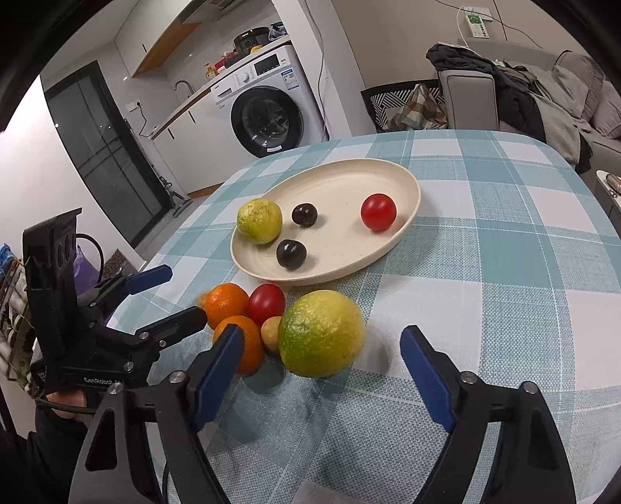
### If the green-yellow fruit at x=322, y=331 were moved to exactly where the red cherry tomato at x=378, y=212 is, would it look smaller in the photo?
yes

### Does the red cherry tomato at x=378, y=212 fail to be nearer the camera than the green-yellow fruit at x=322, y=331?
yes

